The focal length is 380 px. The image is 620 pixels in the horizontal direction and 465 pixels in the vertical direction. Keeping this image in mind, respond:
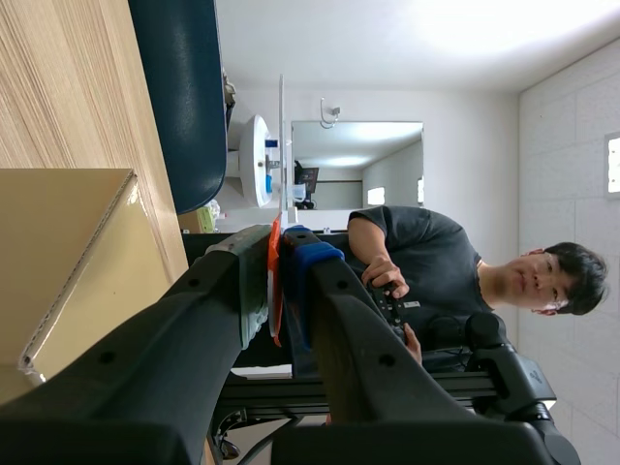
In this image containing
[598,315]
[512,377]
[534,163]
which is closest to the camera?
[512,377]

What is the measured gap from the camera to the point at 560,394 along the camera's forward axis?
7.318ft

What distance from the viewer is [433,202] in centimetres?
262.3

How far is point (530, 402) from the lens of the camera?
0.80m

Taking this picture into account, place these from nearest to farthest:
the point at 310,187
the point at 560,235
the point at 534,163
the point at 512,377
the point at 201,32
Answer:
1. the point at 201,32
2. the point at 512,377
3. the point at 560,235
4. the point at 534,163
5. the point at 310,187

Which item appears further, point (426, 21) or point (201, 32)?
point (426, 21)

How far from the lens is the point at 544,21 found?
1750mm

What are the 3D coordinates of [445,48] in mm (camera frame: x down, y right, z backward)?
(-984, 701, -2038)

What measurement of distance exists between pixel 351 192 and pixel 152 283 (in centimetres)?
318.7

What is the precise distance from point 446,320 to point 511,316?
194.2cm

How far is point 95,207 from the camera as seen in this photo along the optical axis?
0.14 m

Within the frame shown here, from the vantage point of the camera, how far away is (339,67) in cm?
228.5

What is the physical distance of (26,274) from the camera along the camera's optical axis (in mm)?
118

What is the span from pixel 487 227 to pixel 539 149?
0.59 meters

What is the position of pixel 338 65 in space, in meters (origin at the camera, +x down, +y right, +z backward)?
(-0.985, 0.136, -2.256)

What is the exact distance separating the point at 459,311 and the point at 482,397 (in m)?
0.25

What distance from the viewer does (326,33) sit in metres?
1.90

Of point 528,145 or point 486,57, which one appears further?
point 528,145

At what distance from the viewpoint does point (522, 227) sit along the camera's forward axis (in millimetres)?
2579

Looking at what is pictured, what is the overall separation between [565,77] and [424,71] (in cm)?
81.1

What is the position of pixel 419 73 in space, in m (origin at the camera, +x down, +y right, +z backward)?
(-0.973, 0.645, -2.334)

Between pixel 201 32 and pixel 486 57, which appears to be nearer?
pixel 201 32

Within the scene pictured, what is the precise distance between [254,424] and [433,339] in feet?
1.65
